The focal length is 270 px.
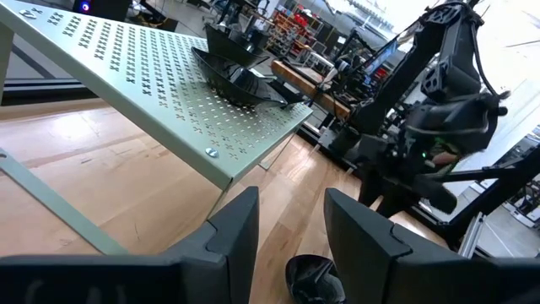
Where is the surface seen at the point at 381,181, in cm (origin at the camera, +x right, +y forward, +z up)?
(17.5, 43.4, -4.3)

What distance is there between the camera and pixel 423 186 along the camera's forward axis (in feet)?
1.216

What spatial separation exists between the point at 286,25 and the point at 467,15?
343.1 centimetres

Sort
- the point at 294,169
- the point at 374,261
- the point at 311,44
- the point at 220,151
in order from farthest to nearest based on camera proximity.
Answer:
the point at 311,44 → the point at 294,169 → the point at 220,151 → the point at 374,261

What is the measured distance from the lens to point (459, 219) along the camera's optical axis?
918mm

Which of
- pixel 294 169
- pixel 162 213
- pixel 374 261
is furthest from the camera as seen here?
pixel 294 169

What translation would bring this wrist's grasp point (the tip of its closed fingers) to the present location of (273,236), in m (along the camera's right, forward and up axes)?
(-0.008, 0.273, -0.096)

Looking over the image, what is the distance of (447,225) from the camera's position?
93.7 centimetres

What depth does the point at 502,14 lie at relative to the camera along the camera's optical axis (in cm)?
333.7

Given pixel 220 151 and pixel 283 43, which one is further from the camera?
pixel 283 43

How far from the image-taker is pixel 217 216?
7.8 cm

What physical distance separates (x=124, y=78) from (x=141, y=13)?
3800mm

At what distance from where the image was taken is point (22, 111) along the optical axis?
12.81 inches

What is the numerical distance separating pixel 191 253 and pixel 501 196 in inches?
41.76

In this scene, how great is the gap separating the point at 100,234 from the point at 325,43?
372.4 centimetres

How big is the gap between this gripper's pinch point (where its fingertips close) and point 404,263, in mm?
56

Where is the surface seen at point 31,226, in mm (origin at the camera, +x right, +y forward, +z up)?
(-205, 231, -61)

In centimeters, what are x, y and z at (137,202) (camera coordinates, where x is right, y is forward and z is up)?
(-15.2, 30.8, -5.4)

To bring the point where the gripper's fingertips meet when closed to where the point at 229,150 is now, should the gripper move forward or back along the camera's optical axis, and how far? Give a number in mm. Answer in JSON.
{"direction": "forward", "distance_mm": 93}

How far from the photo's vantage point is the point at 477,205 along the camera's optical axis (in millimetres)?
888

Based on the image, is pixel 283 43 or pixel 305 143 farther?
pixel 283 43

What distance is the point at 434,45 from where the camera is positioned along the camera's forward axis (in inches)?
22.67

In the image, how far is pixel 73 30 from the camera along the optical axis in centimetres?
22.8

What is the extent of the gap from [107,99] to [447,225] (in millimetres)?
1072

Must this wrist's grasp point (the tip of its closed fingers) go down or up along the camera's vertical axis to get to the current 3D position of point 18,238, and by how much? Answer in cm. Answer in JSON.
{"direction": "down", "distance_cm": 4.8}

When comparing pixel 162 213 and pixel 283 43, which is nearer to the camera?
pixel 162 213

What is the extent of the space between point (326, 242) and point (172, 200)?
0.251 m
